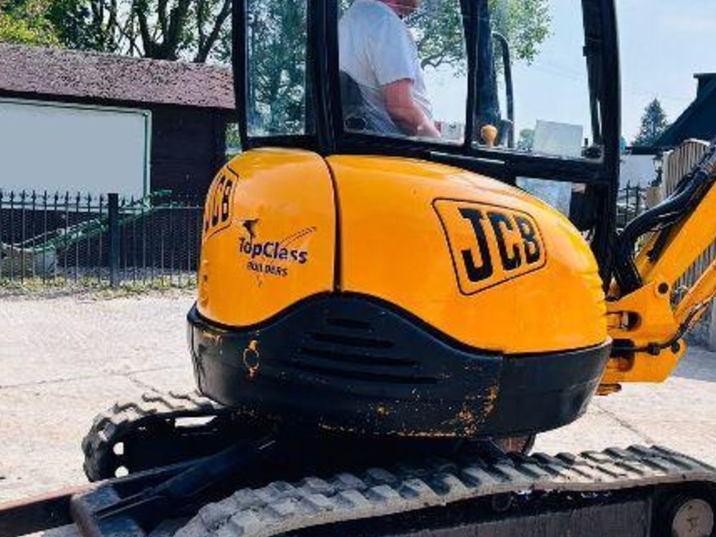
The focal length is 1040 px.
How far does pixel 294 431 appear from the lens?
12.4ft

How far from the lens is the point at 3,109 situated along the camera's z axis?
17.4 metres

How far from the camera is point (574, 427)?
6499mm

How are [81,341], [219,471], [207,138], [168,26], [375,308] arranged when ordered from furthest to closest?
[168,26], [207,138], [81,341], [219,471], [375,308]

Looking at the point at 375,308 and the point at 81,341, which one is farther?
the point at 81,341

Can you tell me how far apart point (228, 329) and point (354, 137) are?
2.53 ft

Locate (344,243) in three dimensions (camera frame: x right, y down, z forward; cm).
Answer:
(-4, -8, 324)

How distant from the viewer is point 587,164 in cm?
397

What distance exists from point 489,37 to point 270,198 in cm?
104

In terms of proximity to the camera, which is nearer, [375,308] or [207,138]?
[375,308]

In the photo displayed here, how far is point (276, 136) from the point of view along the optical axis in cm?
404

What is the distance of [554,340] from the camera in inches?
138

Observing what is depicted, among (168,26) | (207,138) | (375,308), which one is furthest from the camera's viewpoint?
(168,26)

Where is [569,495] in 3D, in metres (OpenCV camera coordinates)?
(0.75, 0.81, 3.60)

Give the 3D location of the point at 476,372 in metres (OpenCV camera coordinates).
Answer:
(0.39, 0.34, 3.36)

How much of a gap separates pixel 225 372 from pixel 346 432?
18.5 inches

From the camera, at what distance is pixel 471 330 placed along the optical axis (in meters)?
3.35

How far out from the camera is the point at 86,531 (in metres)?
3.69

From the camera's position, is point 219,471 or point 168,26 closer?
point 219,471

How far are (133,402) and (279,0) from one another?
191cm

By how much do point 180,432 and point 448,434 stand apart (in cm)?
167

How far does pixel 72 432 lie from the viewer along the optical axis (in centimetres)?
614

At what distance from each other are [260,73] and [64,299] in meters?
8.64
